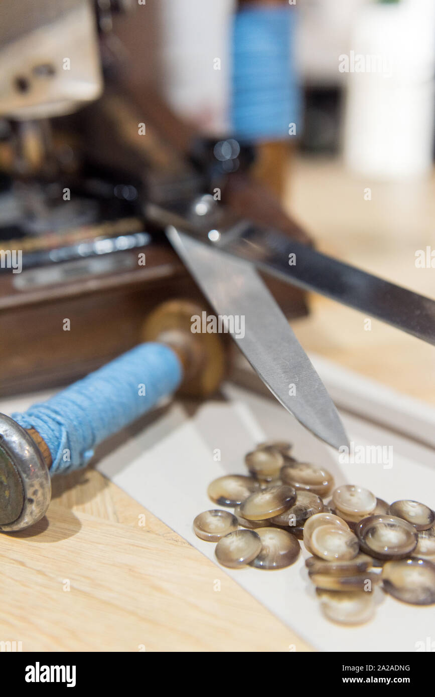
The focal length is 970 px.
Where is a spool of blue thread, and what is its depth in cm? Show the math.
Position in the image: (102, 404)
Endpoints: (45, 442), (176, 355)
Apparent span = sqrt((176 - 45)^2 + (442 - 355)^2) = 157 px
True span: about 5.7 cm
Distance from the camera = focal length * true span / apparent span = 970 * 5.7 / 157 = 35.2 cm
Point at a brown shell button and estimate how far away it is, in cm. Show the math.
Position in the image: (339, 565)
Endpoints: (307, 566), (371, 564)
Apparent span = sqrt((371 - 307)^2 + (566 - 564)^2) = 64 px
True span: about 2.0 cm
Distance from the camera = focal length * true span / apparent span = 970 * 2.0 / 64 = 30.3 cm
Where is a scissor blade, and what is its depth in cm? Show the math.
Position in the image: (263, 335)
Endpoints: (171, 226), (342, 444)
Apparent span = sqrt((342 - 171)^2 + (444 - 226)^2) = 277 px
True span: about 10.0 cm
Distance from the camera = focal length * true span / apparent span = 970 * 10.0 / 277 = 35.0 cm
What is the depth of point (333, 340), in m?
0.471
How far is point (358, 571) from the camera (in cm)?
30.0
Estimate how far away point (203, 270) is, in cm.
38.9
